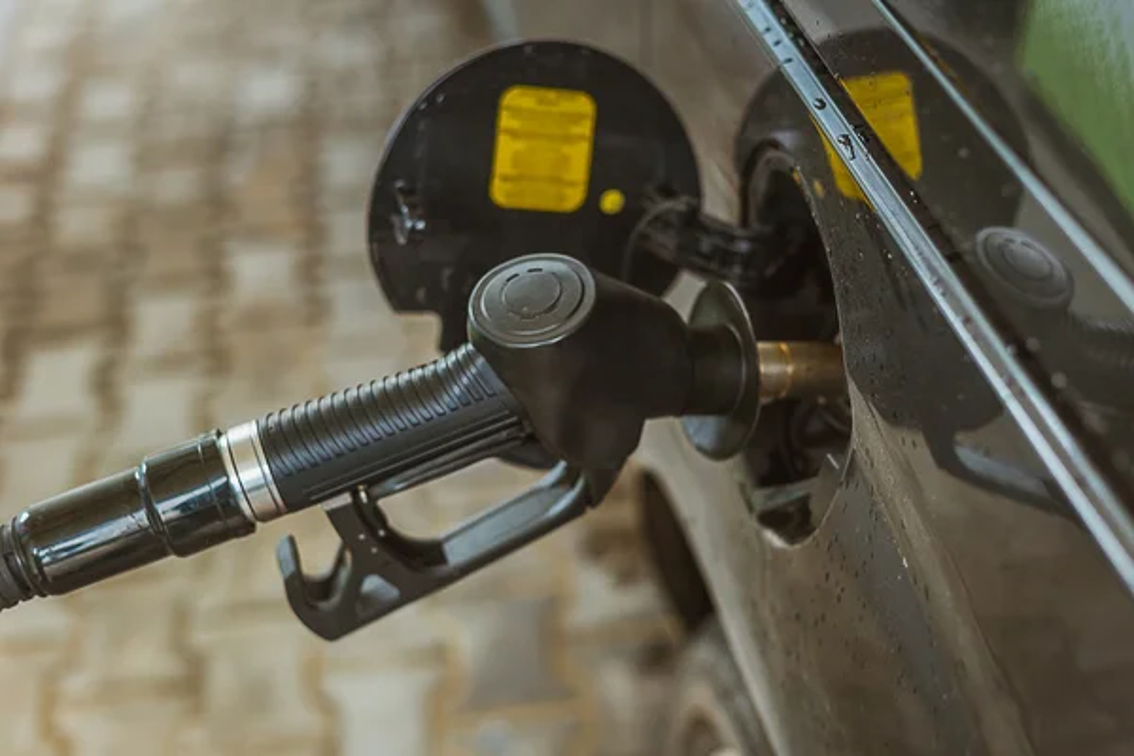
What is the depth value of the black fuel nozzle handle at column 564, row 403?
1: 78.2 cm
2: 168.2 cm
1

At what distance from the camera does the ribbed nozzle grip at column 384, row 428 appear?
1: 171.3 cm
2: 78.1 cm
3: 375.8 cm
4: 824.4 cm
2

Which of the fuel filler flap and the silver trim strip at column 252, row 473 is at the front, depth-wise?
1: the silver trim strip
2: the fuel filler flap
1

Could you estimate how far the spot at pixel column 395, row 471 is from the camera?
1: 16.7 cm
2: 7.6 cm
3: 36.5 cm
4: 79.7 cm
4

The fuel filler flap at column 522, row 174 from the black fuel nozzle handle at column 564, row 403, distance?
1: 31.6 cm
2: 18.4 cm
2

